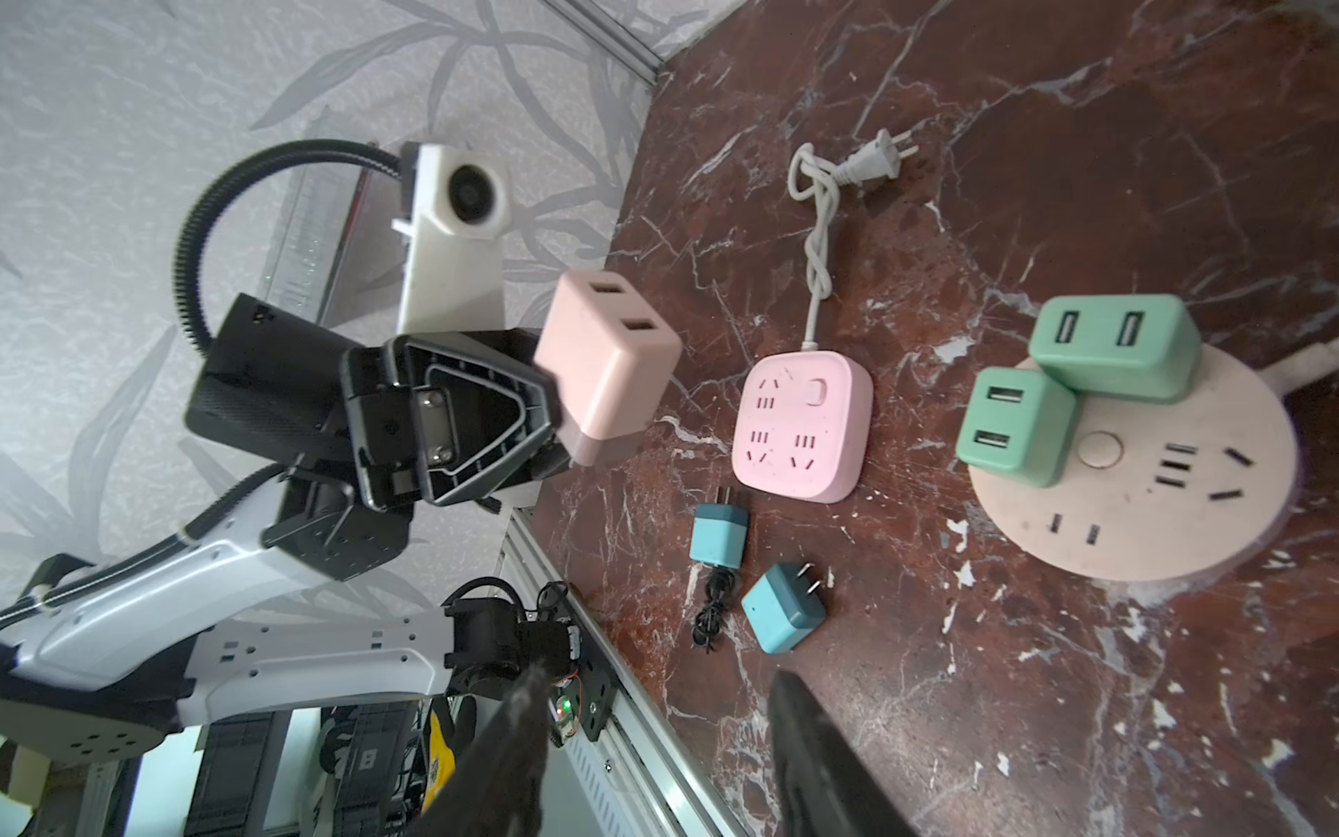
Prompt: In which direction, left or right, would the white plug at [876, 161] travel across the frame if it were brought toward the middle?
[A] left [B] right
Response: [A]

Prompt: Suppose the image is cut in two down the middle and only the right piece is saved. Is the white plug in the saved piece?
[A] yes [B] no
Response: [A]

